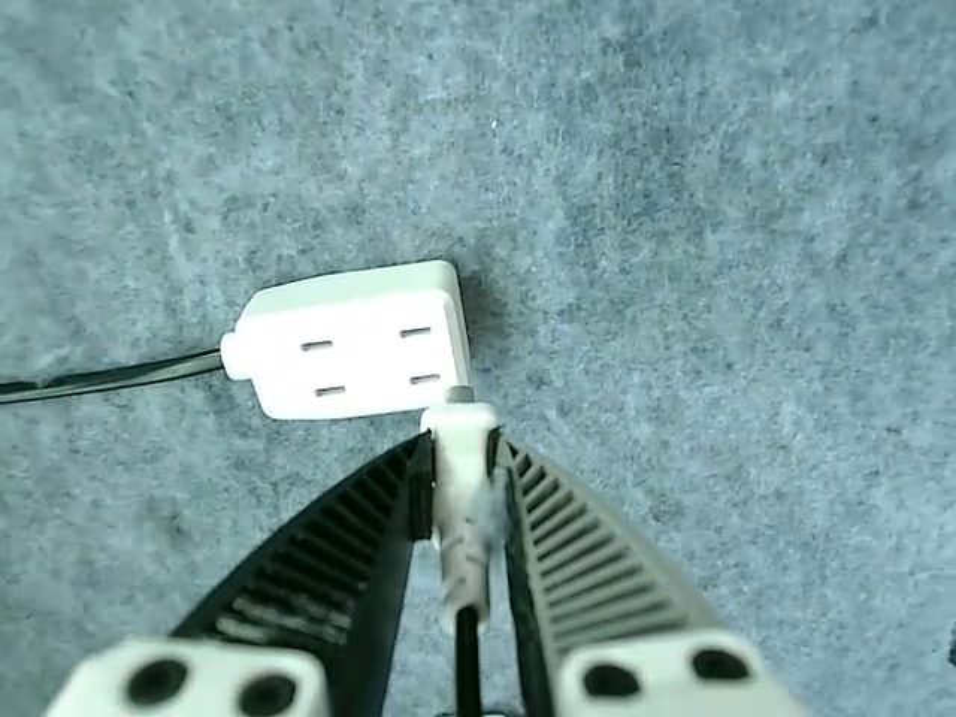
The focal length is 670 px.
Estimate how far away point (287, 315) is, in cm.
14.5
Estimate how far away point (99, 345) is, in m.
0.164
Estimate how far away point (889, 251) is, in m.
0.166
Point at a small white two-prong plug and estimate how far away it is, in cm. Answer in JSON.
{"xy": [465, 507], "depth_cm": 12.1}
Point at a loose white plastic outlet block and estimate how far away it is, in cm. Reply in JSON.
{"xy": [356, 344], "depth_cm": 14.7}
